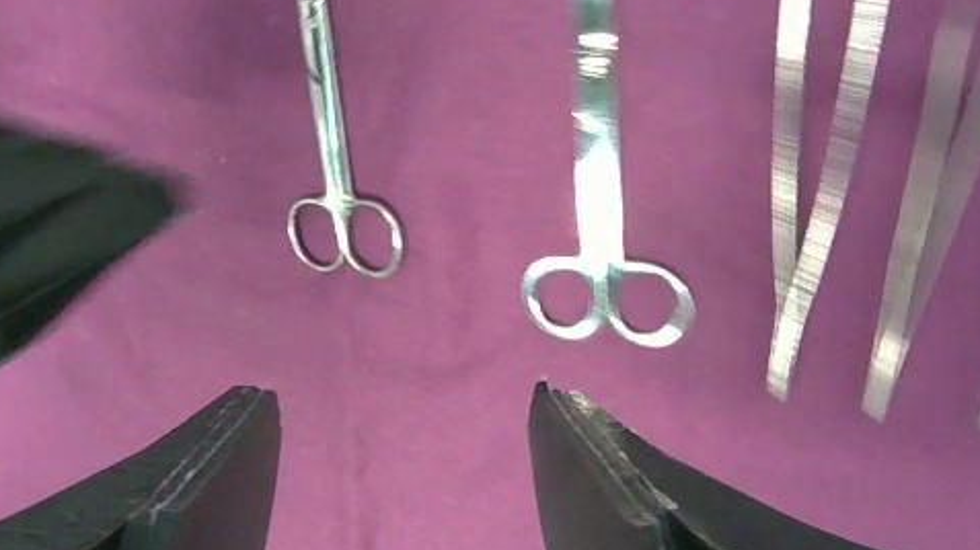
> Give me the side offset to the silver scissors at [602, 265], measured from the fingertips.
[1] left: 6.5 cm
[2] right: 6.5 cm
[2] right: 6.5 cm
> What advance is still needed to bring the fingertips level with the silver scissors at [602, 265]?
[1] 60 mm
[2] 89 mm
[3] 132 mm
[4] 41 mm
[2] 89 mm
